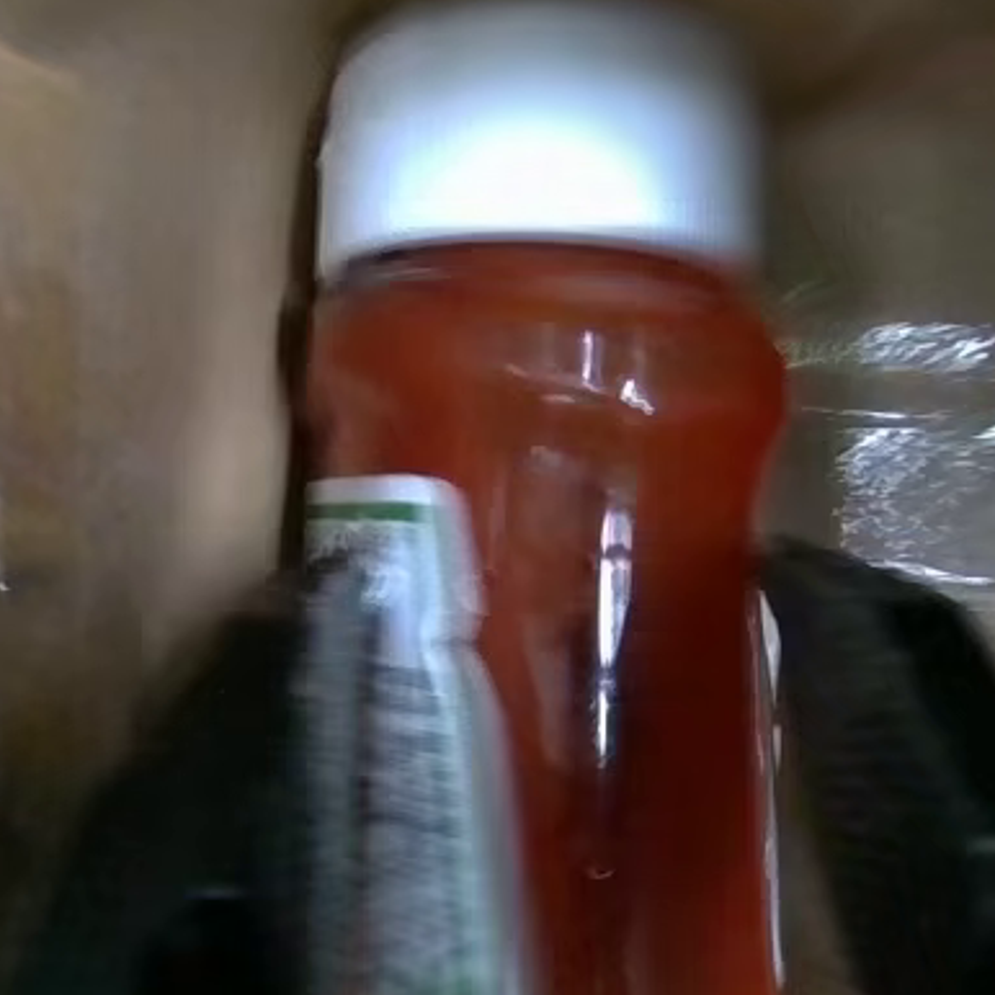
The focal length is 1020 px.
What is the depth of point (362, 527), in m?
0.098
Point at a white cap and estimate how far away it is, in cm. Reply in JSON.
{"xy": [537, 117], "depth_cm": 9.6}
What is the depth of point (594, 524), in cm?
9.4
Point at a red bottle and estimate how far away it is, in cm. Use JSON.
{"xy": [537, 645], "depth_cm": 9.5}
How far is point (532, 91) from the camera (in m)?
0.096
